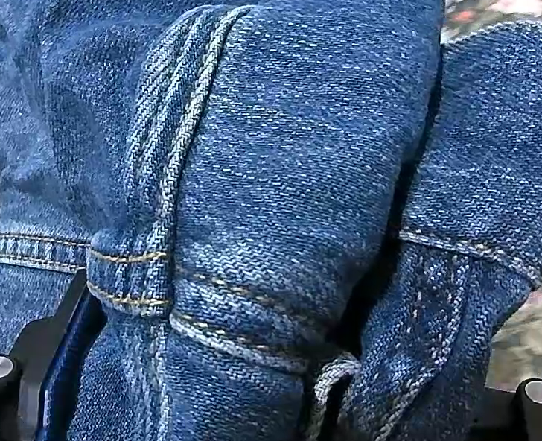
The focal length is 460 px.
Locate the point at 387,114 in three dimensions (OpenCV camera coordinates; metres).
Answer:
(0.020, -0.017, 0.074)

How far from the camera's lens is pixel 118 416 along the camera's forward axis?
0.236ft

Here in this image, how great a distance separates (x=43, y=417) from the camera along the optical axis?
6.9cm

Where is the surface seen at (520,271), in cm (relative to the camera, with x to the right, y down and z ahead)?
(4.3, 1.0, 7.0)

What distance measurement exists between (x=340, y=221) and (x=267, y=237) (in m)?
0.011

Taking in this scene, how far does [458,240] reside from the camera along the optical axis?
0.236 feet

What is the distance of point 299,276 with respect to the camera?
0.068 m

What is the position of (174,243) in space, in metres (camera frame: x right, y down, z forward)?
(-0.015, 0.004, 0.073)

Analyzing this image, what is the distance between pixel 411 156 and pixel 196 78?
4.0 centimetres

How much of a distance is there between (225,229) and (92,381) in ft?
0.124

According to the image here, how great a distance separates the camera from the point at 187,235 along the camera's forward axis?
0.236 ft

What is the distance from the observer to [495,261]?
7.0cm

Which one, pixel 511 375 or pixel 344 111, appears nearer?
pixel 344 111

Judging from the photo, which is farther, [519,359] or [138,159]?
[519,359]

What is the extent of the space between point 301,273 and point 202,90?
34mm

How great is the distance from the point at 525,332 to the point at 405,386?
0.772ft

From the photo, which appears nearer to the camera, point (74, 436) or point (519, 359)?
point (74, 436)

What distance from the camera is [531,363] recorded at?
23.7 centimetres

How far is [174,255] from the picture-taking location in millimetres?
72

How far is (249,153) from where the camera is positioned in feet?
0.237

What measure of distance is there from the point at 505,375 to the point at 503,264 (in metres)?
0.220
